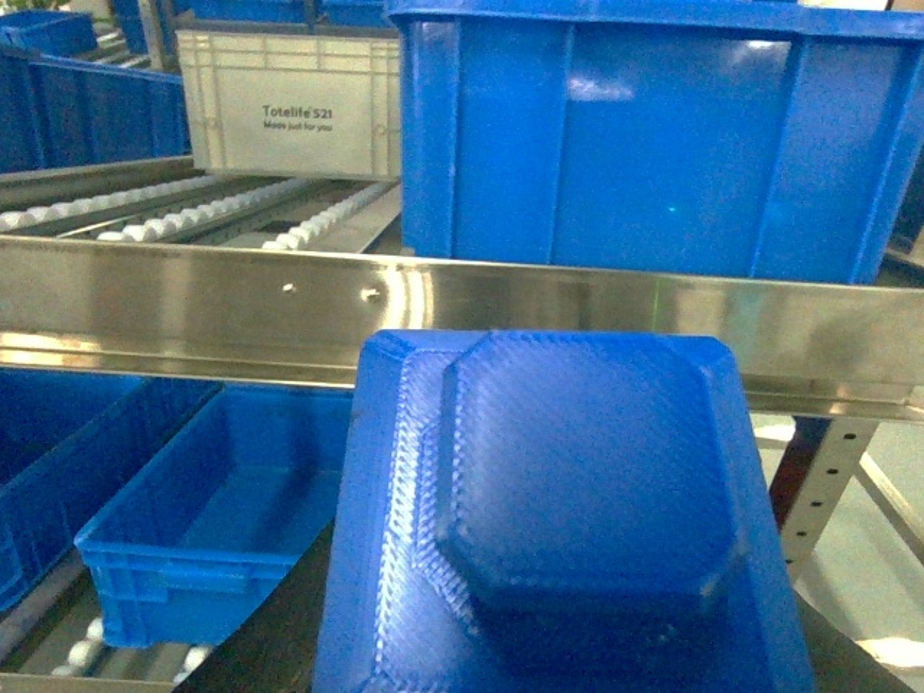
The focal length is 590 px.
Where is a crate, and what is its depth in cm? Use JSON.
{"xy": [277, 104], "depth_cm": 97.2}
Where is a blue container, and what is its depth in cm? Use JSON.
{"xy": [661, 136], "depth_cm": 35.7}
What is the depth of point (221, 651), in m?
0.07
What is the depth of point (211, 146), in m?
1.00
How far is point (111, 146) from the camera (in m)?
1.00
